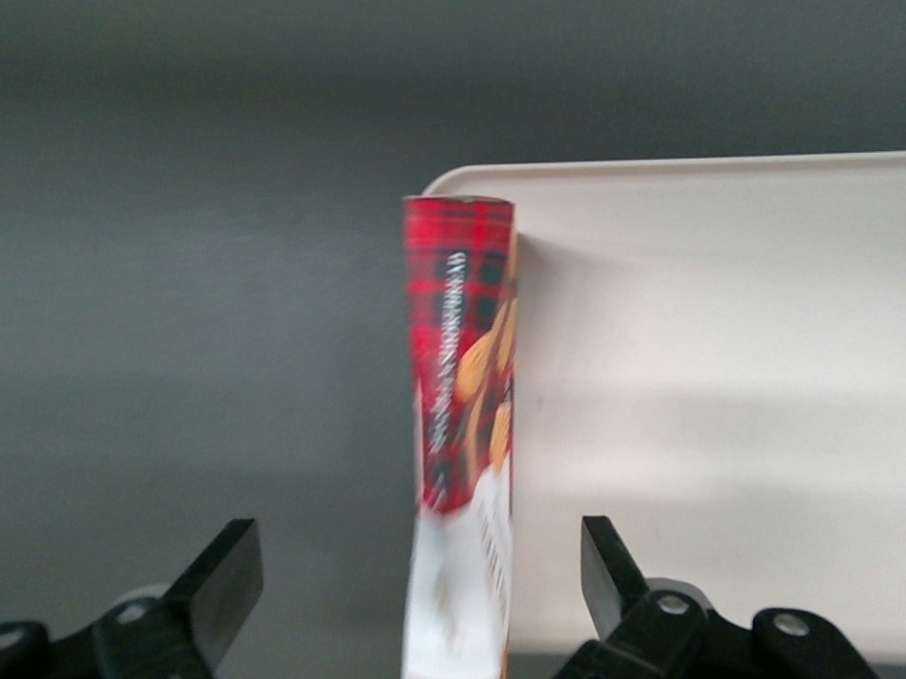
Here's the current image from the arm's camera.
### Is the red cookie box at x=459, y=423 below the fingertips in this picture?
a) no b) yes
a) no

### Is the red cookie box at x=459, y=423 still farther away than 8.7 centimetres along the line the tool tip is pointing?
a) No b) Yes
a) No

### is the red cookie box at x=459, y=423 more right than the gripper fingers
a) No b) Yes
b) Yes

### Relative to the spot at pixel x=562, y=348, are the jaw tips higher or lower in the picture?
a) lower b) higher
a) lower

